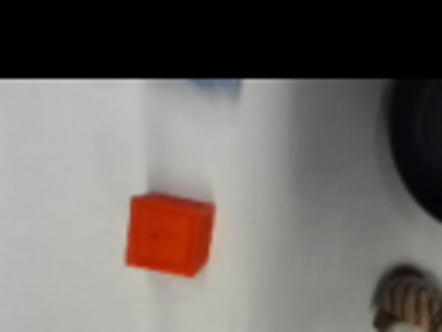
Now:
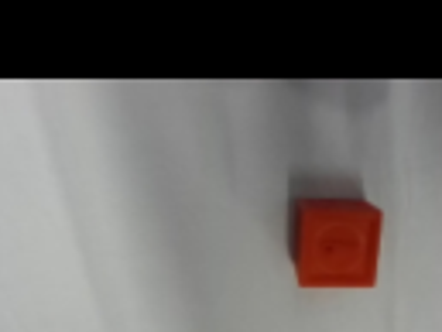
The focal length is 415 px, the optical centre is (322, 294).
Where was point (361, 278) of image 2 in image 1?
[182, 268]
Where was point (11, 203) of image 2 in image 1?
out of view
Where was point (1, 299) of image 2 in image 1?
out of view
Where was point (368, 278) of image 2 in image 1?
[188, 269]
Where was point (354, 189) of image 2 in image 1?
[205, 193]
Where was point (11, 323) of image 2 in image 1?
out of view
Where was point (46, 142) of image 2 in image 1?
out of view
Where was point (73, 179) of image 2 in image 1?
out of view
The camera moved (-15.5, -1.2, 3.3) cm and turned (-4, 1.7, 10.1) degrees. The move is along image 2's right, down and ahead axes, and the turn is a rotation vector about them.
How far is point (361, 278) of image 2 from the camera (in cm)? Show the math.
Match in image 1: (182, 268)
Lens distortion: small
With the camera's turn undone = (182, 268) rotated by (4, -1.7, -10.1) degrees = (162, 265)
Disparity in x = 162 - 361 = -199 px
Pixels from centre = 162 - 322 = -160 px
Depth = (focal length · move right - pixels from centre · move ahead) / disparity = (415 · (-15.5) - (-160) · 3.3) / (-199) = (-6432.5 - (-528)) / (-199) = -5904.5 / (-199) = 29.7 cm
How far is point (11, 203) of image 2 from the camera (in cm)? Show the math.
Match in image 1: out of view, so can't triangulate
Depth ≈ 30.3 cm
